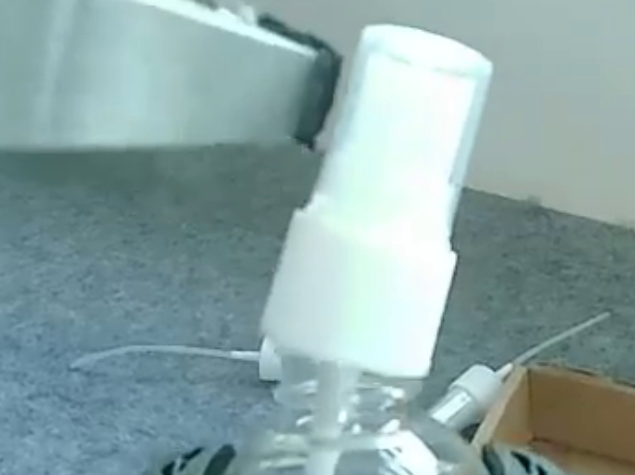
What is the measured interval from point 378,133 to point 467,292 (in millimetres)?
373

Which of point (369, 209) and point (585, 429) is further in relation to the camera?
point (585, 429)

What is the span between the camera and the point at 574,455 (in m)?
0.348

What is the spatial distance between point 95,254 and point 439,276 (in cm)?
46.1

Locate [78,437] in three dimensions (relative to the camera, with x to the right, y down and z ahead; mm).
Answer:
(-112, 94, 396)

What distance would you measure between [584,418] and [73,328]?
0.924 ft

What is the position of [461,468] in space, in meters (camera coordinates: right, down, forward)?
(0.020, 0.031, 0.111)

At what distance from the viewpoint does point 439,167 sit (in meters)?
0.106

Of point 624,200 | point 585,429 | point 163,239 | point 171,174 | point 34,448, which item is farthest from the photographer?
point 171,174

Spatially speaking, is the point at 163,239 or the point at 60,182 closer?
the point at 163,239

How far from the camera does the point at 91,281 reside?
1.683 ft

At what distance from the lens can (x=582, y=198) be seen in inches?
20.57

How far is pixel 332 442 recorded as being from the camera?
10.6cm

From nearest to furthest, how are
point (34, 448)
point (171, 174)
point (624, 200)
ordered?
1. point (34, 448)
2. point (624, 200)
3. point (171, 174)

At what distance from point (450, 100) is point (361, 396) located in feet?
0.128

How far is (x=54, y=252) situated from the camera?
546 millimetres

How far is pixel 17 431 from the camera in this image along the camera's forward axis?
0.403 meters

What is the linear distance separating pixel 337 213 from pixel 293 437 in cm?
3.0

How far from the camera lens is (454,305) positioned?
45.6 cm

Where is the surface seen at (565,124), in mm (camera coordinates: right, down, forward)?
(152, -69, 508)

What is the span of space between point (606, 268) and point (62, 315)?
313 millimetres

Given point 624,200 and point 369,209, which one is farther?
point 624,200

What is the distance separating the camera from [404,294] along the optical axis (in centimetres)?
10.4
